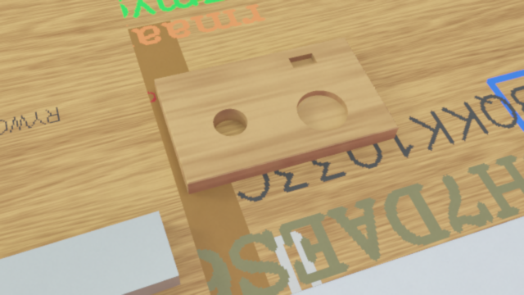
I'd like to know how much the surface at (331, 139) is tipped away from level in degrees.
1°

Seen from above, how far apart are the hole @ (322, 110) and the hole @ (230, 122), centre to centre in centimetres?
4.2 centimetres

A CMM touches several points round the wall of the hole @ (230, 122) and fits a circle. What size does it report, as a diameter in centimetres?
1.5 centimetres

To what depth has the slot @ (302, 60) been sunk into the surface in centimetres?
0.4 centimetres

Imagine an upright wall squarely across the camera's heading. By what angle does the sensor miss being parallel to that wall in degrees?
55°

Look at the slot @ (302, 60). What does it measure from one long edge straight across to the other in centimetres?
0.7 centimetres

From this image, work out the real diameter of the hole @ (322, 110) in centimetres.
2.3 centimetres

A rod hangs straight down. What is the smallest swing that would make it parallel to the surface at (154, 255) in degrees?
90°

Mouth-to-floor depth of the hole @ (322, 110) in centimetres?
0.4 centimetres

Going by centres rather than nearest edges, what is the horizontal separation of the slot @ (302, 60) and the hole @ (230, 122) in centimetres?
5.1 centimetres

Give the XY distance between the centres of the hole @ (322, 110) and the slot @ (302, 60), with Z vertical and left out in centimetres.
3.1 centimetres

